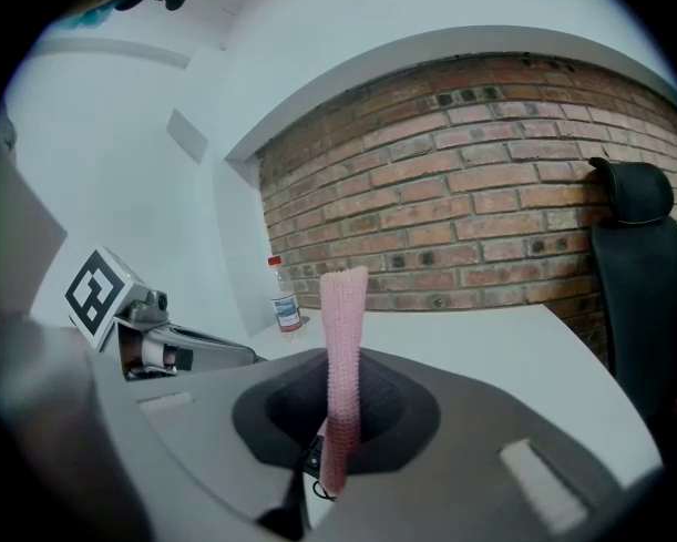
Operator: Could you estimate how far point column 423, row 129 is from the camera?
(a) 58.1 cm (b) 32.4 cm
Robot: b
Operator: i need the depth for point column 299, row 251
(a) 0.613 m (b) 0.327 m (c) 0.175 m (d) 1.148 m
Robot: a
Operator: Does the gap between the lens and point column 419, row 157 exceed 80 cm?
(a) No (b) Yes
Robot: a
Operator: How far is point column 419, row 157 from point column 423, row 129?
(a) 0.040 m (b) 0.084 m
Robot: b
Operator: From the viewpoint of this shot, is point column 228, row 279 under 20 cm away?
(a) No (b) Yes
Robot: a
